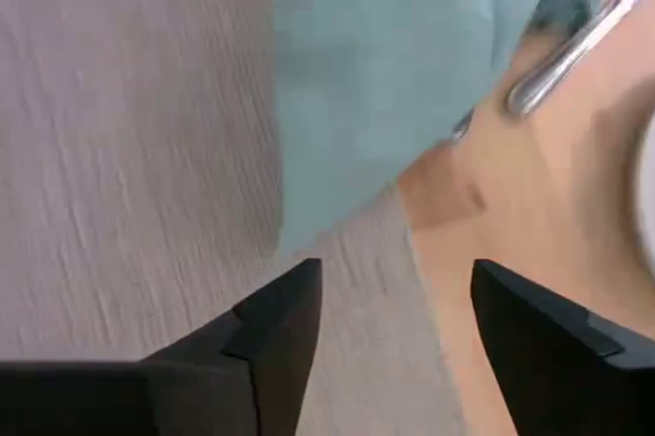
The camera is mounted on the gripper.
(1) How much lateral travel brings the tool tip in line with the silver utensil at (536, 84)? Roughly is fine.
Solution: 90 mm to the right
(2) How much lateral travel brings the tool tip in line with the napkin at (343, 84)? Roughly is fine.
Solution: 29 mm to the left
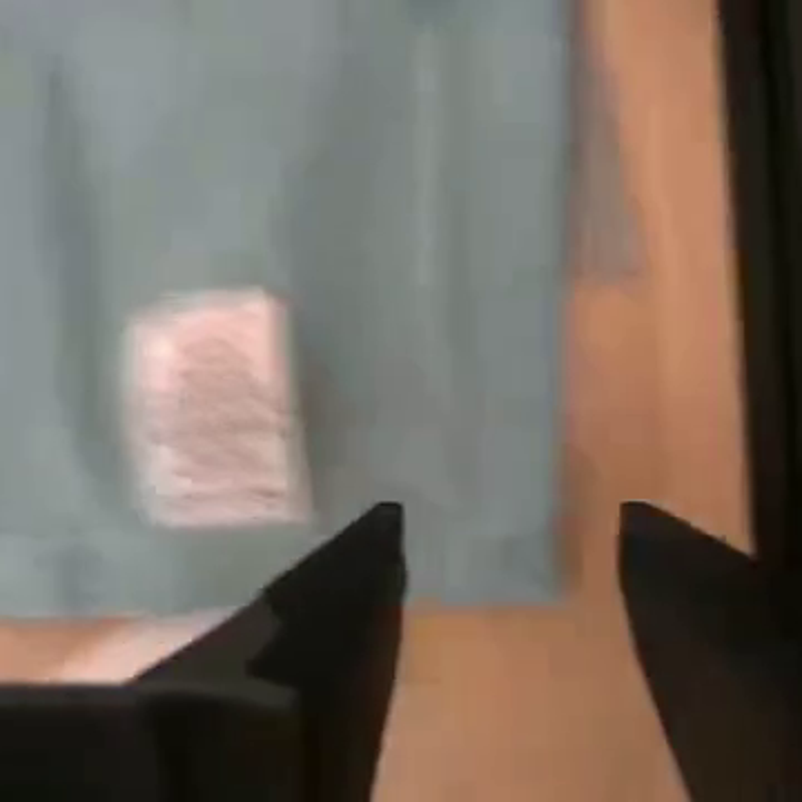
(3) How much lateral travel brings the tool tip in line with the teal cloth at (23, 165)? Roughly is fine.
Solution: 87 mm to the left
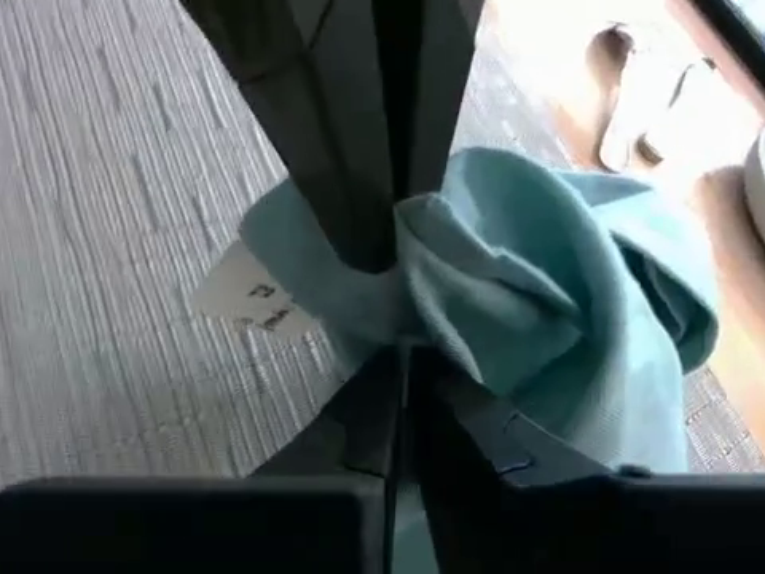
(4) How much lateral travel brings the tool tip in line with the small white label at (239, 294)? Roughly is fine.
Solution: 41 mm to the left
